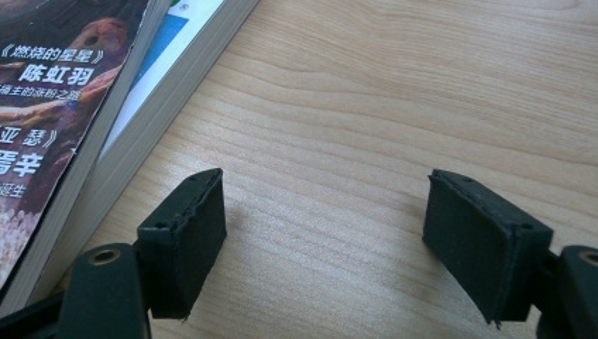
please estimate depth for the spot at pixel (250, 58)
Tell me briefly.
The camera sees the spot at pixel (250, 58) at a depth of 13.8 centimetres.
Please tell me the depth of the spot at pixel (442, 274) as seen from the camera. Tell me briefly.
The camera is separated from the spot at pixel (442, 274) by 9.8 centimetres.
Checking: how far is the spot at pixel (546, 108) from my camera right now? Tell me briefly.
In this image, the depth of the spot at pixel (546, 108) is roughly 12.6 centimetres.
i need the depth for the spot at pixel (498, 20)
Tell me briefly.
From the lens, the spot at pixel (498, 20) is about 14.8 centimetres away.
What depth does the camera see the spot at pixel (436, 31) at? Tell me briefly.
The z-distance from the camera to the spot at pixel (436, 31) is 14.5 centimetres.
